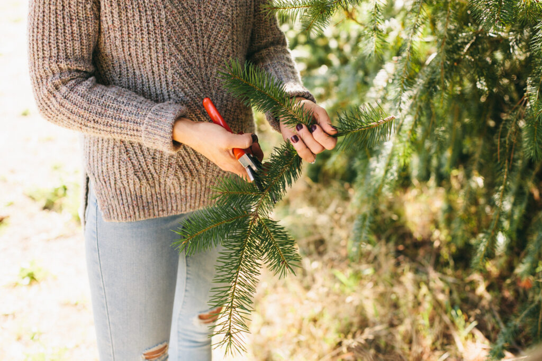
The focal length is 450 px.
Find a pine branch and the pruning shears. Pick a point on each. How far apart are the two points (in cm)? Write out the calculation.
Pine branch: pixel (256, 205), depth: about 74.5 cm
Pruning shears: pixel (238, 152), depth: about 71.3 cm
Offset in the image plane: about 9.1 cm
Depth offset = 74.5 - 71.3 = 3.2 cm
Distance = sqrt(offset in the image plane^2 + depth offset^2) = sqrt(9.1^2 + 3.2^2) = 9.6 cm
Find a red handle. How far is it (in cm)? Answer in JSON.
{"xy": [220, 122], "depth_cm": 76.6}
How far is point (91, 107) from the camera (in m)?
0.72
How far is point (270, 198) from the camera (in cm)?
74.9
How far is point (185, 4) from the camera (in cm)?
78.0
